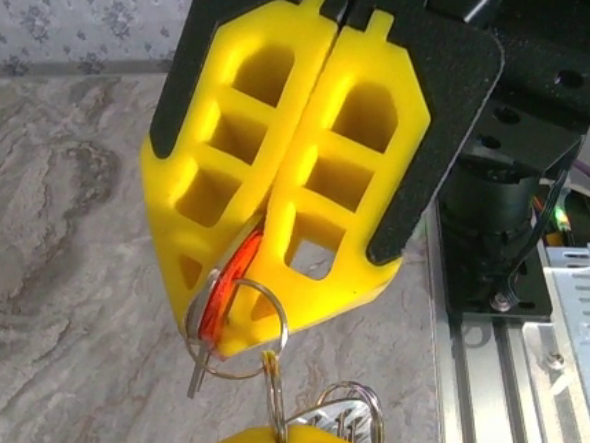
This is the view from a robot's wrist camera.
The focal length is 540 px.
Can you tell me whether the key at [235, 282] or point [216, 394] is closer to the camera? the key at [235, 282]
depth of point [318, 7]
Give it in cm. 9.1 centimeters
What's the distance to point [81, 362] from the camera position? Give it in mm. 372 millimeters
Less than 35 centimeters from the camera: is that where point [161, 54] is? no
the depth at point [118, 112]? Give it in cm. 59.9 centimeters
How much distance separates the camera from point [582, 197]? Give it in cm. 46.4 centimeters
